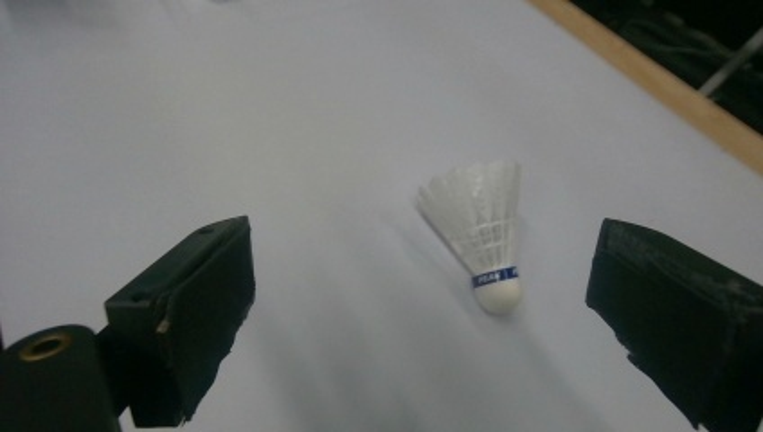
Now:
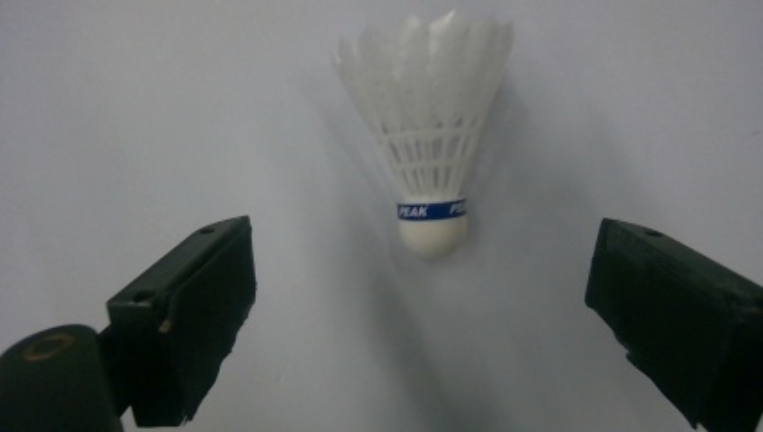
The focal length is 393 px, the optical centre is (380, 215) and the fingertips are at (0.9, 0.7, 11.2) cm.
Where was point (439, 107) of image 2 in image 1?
[497, 208]
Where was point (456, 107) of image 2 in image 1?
[507, 207]
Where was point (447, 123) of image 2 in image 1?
[502, 217]
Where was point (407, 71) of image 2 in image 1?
[481, 189]
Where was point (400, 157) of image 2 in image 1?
[477, 243]
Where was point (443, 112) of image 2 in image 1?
[499, 211]
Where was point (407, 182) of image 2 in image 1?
[480, 260]
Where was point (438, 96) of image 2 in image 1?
[496, 202]
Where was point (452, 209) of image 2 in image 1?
[512, 272]
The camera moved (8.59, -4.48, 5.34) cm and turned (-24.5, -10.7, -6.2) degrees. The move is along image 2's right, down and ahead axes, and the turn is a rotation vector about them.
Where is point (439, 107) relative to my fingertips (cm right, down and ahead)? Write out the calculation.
Match in image 1: (497, 208)
Lens distortion: small
With the camera's turn undone = (497, 208) rotated by (24.5, 10.7, 6.2) degrees = (612, 39)
Disparity in x = 612 - 439 = 173 px
Pixels from centre = 612 - 380 = 232 px
Depth = (focal length * move right - pixels from centre * move ahead) / disparity = (393 * 8.59 - 232 * 5.34) / 173 = (3375.87 - 1238.88) / 173 = 2136.99 / 173 = 12.4 cm
Right of the camera = (x - centre x) * depth / focal length = (439 - 380) * 12.4 / 393 = 1.9 cm
Down from the camera = (y - centre y) * depth / focal length = (107 - 215) * 12.4 / 393 = -3.4 cm
From the fingertips = (right, down, depth) - fingertips = (1.9, -3.4, 12.4) - (0.9, 0.7, 11.2) = (1.0, -4.1, 1.2) cm
Between the fingers? no
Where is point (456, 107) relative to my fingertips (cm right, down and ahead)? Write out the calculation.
Match in image 1: (507, 207)
Lens distortion: small
With the camera's turn undone = (507, 207) rotated by (24.5, 10.7, 6.2) degrees = (625, 39)
Disparity in x = 625 - 456 = 169 px
Pixels from centre = 625 - 380 = 245 px
Depth = (focal length * move right - pixels from centre * move ahead) / disparity = (393 * 8.59 - 245 * 5.34) / 169 = (3375.87 - 1308.3) / 169 = 2067.57 / 169 = 12.2 cm
Right of the camera = (x - centre x) * depth / focal length = (456 - 380) * 12.2 / 393 = 2.4 cm
Down from the camera = (y - centre y) * depth / focal length = (107 - 215) * 12.2 / 393 = -3.4 cm
From the fingertips = (right, down, depth) - fingertips = (2.4, -3.4, 12.2) - (0.9, 0.7, 11.2) = (1.5, -4.1, 1.0) cm
Between the fingers? no
